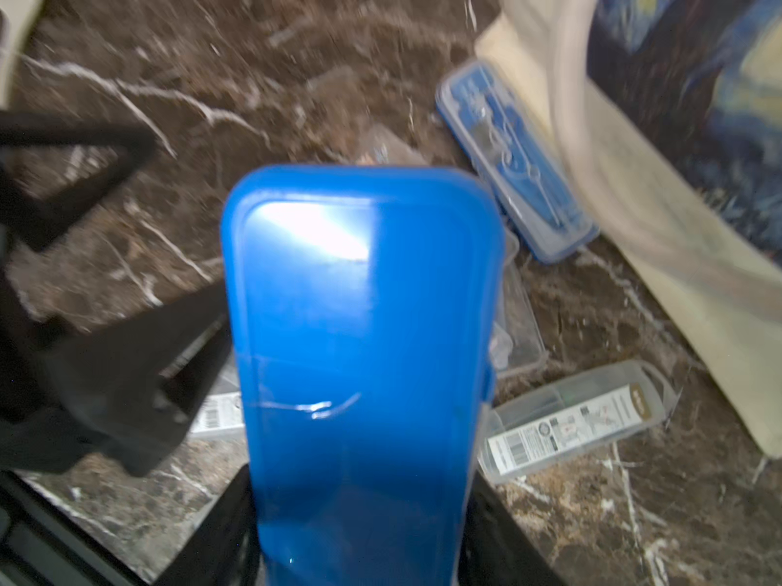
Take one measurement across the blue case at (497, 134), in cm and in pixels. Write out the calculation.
Real span: about 15.8 cm
Edge pixels: (457, 70), (571, 253)
Apparent span = sqrt((571 - 457)^2 + (253 - 70)^2) = 216 px
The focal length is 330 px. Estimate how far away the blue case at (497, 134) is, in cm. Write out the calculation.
Depth = focal length * real span / apparent span = 330 * 15.8 / 216 = 24.1 cm
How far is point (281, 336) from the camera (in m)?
0.061
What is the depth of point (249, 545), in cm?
8.1
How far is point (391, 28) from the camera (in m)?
0.280
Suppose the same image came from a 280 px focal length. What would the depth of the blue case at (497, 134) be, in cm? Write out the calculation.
Depth = focal length * real span / apparent span = 280 * 15.8 / 216 = 20.5 cm
